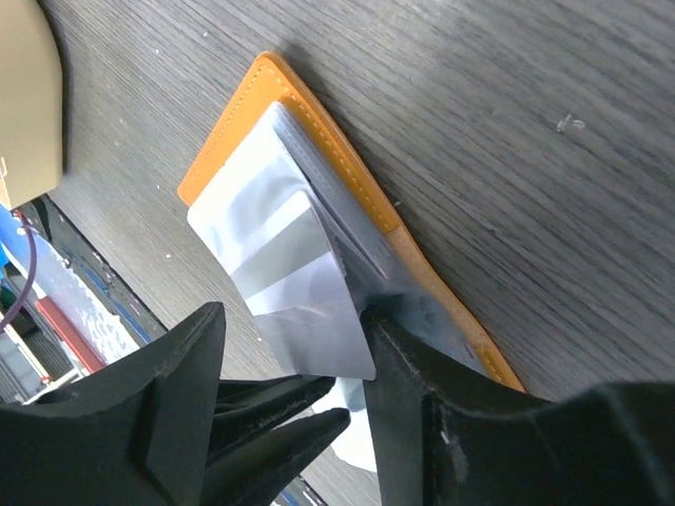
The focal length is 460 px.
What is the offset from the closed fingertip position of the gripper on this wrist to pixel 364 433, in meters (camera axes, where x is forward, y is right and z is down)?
(0.027, 0.026, 0.049)

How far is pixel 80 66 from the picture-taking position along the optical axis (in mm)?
208

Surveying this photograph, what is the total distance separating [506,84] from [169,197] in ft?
0.57

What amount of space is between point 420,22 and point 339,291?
0.07 metres

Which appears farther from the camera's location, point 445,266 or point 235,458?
point 235,458

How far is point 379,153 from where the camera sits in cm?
12.1

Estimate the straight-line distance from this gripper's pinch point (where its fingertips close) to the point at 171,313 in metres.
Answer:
0.21

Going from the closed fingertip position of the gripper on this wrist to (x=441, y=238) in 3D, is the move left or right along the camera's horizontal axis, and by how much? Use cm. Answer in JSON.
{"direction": "right", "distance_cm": 4.3}

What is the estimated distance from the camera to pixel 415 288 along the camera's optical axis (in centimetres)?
12.8

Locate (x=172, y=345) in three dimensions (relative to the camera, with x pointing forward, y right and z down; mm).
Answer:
(100, -38, 21)

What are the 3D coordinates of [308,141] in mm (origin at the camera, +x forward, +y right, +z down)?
(123, -8, -30)

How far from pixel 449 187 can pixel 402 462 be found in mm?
63

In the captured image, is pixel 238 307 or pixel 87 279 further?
pixel 87 279

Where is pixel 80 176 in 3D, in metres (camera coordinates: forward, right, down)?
(0.300, -0.177, -0.053)

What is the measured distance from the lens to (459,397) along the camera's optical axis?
7.4 cm

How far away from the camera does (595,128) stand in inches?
3.36

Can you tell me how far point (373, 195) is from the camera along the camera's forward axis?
0.405ft

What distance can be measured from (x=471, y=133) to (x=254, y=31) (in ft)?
0.22

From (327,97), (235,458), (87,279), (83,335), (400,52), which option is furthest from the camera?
(83,335)

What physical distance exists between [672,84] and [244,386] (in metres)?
0.15

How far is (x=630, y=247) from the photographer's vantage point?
9.3 centimetres

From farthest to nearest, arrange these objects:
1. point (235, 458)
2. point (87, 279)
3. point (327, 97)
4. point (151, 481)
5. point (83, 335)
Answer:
point (83, 335)
point (87, 279)
point (235, 458)
point (327, 97)
point (151, 481)

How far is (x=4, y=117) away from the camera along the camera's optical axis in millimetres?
208

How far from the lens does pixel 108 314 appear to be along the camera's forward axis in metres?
0.47

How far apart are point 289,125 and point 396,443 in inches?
3.25

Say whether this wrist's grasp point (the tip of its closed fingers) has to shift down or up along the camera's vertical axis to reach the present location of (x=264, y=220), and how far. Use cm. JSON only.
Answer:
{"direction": "up", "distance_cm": 3.0}

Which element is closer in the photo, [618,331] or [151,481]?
[151,481]
